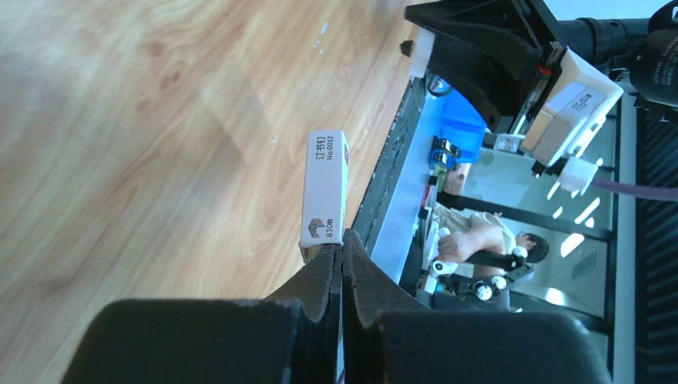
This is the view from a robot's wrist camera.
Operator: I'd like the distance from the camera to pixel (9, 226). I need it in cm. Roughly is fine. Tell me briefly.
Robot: The distance from the camera to pixel (9, 226) is 9 cm.
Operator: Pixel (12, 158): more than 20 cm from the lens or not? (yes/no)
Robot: No.
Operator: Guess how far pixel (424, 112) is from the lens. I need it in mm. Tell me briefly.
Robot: The range from the camera to pixel (424, 112) is 622 mm.
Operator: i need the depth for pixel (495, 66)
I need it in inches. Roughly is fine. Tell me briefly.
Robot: From where the picture was taken, pixel (495, 66) is about 12 in away.
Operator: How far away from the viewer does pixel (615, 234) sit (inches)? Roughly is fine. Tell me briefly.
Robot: The z-distance from the camera to pixel (615, 234) is 121 in.
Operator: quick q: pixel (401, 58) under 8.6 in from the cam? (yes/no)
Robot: No.
